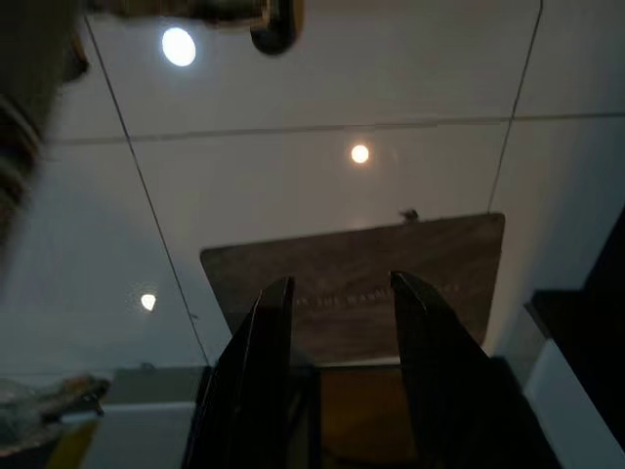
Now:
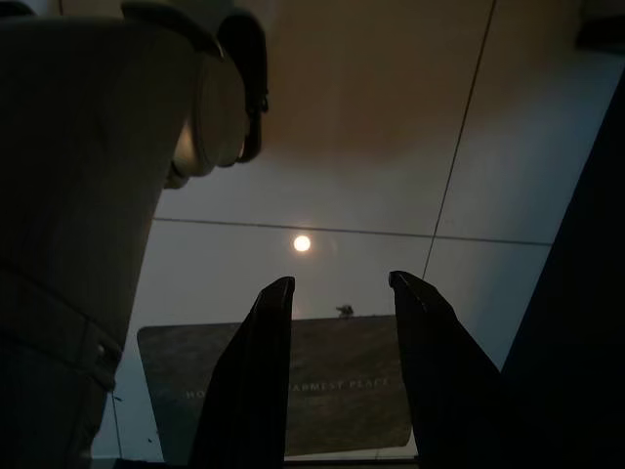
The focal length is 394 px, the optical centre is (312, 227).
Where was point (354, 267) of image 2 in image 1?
[417, 166]
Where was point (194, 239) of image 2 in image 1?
[239, 153]
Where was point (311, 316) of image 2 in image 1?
[373, 224]
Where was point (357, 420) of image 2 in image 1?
hidden
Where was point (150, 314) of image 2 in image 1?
[208, 234]
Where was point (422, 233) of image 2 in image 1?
[498, 115]
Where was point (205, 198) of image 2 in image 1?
[243, 105]
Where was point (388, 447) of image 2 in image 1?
hidden
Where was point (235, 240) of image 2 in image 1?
[282, 149]
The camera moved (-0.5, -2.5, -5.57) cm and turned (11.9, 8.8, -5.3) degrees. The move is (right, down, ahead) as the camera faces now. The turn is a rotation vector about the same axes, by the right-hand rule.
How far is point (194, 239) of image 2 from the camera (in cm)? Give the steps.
Same point in image 1: (239, 153)
Lens distortion: small
With the camera's turn undone = (239, 153) rotated by (-11.9, -8.8, 5.3) degrees = (180, 225)
Disparity in x = 180 - 194 = -14 px
Pixels from centre = 180 - 312 = -132 px
Depth = (focal length * move right - pixels from centre * move ahead) / disparity = (394 * (-0.5) - (-132) * (-5.57)) / (-14) = (-197 - 735.24) / (-14) = -932.24 / (-14) = 66.6 cm
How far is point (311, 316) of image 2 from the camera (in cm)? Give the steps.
Same point in image 1: (373, 224)
Lens distortion: small
With the camera's turn undone = (373, 224) rotated by (-11.9, -8.8, 5.3) degrees = (309, 309)
Disparity in y = 309 - 316 = -7 px, too small to triangulate
Depth by eye ≈ 74.7 cm
